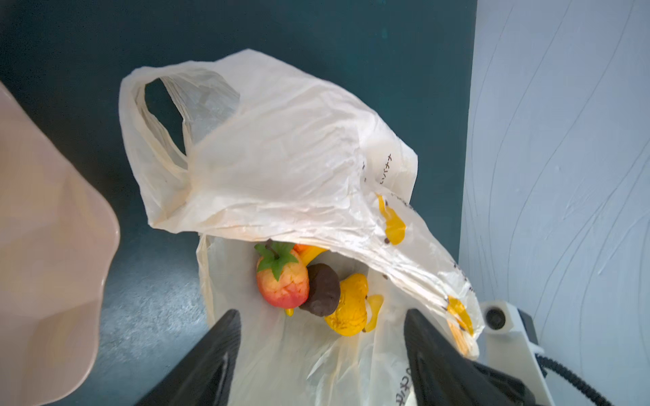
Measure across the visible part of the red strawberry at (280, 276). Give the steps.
Real size ≈ 5.7 cm
Edges: (256, 277), (307, 275)
Size in the image = √((307 − 256)² + (277 − 275)²) = 51 px
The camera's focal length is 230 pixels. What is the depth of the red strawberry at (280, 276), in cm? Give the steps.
Depth = focal length × real size ÷ size in the image = 230 × 5.7 ÷ 51 = 25.7 cm
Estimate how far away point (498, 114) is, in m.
0.532
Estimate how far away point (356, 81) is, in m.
0.327
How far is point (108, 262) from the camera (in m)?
0.156
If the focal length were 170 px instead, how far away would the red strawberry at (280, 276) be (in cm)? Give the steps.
Depth = focal length × real size ÷ size in the image = 170 × 5.7 ÷ 51 = 19.0 cm
